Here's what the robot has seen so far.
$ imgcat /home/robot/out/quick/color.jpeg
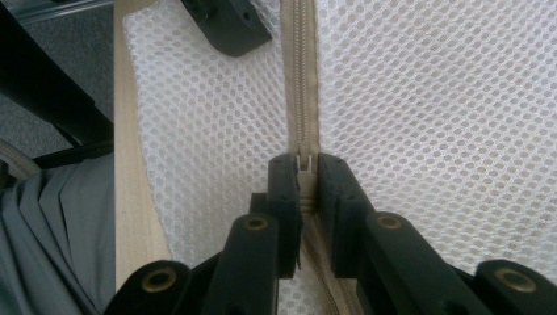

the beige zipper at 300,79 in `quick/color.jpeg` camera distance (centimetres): 9.6
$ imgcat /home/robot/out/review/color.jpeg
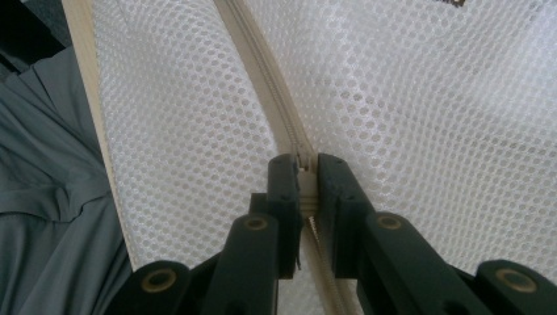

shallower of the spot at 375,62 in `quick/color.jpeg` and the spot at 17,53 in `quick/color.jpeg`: spot at 375,62 in `quick/color.jpeg`
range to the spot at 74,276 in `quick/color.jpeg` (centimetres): 18.8
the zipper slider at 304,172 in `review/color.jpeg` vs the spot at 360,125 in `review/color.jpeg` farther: spot at 360,125 in `review/color.jpeg`
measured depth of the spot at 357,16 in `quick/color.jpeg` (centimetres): 9.6
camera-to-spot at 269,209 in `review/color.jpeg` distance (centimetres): 7.3
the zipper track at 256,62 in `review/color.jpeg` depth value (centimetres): 10.9
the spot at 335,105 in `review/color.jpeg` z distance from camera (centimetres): 12.1
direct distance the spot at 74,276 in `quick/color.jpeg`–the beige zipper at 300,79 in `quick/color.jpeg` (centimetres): 20.0
